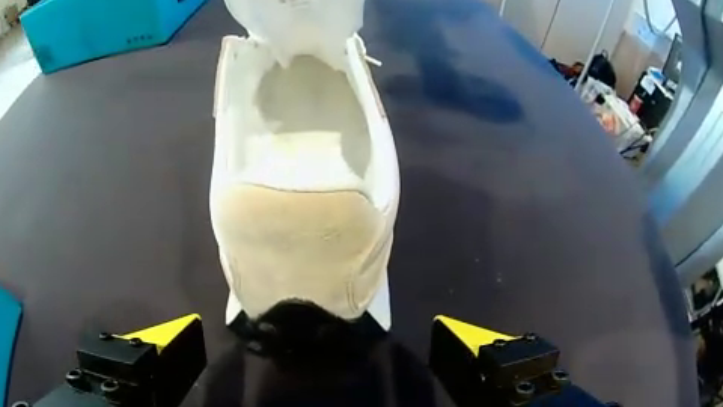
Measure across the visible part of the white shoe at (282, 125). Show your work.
True span ≈ 7.9 cm
Edges: (215, 123), (388, 130)
Span in pixels = √((388 - 215)² + (130 - 123)²) = 173 px
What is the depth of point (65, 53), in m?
0.382
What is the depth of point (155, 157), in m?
0.258
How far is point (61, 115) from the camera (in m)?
0.312
